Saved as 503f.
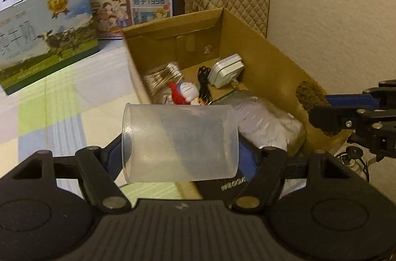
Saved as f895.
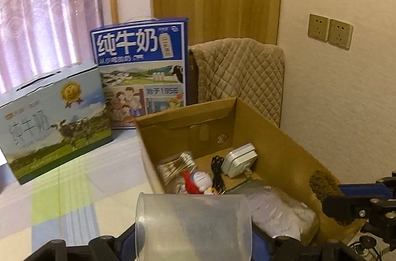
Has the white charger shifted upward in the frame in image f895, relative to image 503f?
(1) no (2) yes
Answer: 1
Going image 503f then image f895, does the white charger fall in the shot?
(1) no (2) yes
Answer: 2
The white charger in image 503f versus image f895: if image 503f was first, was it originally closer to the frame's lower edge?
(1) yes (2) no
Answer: 2
